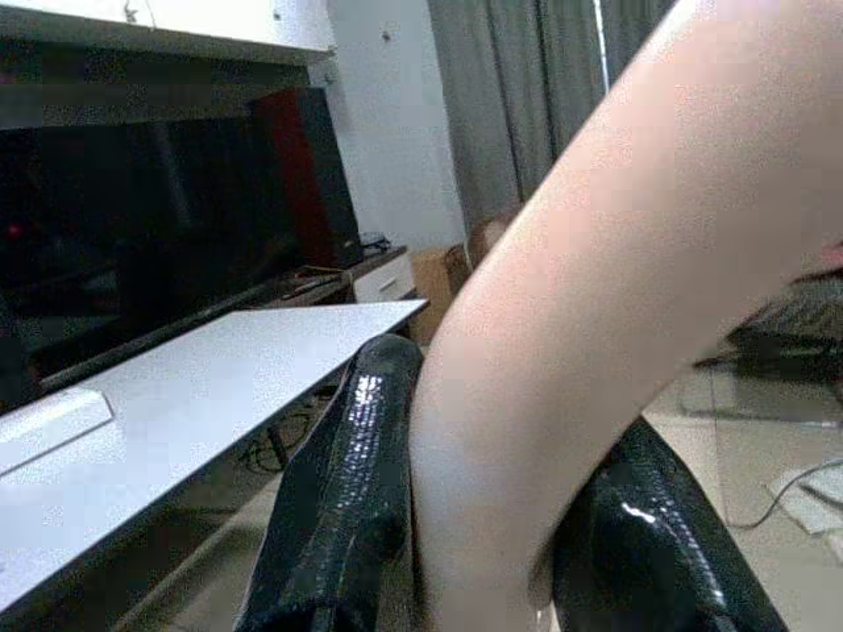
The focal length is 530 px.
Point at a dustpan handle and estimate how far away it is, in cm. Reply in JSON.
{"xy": [593, 328], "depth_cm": 5.5}
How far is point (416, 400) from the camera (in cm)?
6.7
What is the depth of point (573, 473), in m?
0.060
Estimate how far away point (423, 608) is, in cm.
6.8
